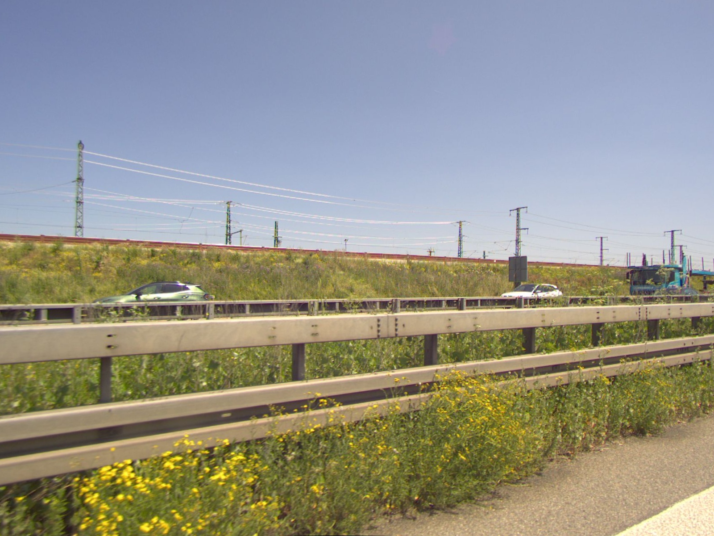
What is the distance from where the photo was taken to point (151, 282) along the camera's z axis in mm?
23870

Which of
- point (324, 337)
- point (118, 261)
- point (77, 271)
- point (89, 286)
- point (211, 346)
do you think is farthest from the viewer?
point (118, 261)

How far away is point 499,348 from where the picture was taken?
4600 mm

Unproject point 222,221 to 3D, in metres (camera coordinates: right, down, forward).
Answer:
(-23.18, -7.69, 74.63)

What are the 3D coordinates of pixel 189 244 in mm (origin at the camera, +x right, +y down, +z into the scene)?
(-12640, -1716, 32605)

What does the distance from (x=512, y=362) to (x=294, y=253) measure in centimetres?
3204

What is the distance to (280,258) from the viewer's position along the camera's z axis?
34.2 m

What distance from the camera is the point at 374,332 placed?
139 inches

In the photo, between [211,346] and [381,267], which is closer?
[211,346]

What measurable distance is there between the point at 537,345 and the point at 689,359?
231cm

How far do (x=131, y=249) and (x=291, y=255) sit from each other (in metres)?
11.7

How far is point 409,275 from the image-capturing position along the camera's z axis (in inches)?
1381

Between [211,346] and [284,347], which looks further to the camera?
[284,347]

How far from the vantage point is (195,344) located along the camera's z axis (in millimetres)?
2750

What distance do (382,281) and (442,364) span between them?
93.3 feet

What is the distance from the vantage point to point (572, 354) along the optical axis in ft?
14.9

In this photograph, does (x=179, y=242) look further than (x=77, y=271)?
Yes

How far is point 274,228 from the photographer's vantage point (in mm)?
65975

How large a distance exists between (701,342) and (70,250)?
2980 cm

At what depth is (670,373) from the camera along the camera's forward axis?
5.27 m

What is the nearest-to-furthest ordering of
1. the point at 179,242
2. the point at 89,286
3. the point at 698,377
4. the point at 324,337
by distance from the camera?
the point at 324,337
the point at 698,377
the point at 89,286
the point at 179,242

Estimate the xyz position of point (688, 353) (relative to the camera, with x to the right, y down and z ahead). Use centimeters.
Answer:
(417, 103, 570)

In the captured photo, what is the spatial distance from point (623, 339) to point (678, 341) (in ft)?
2.92
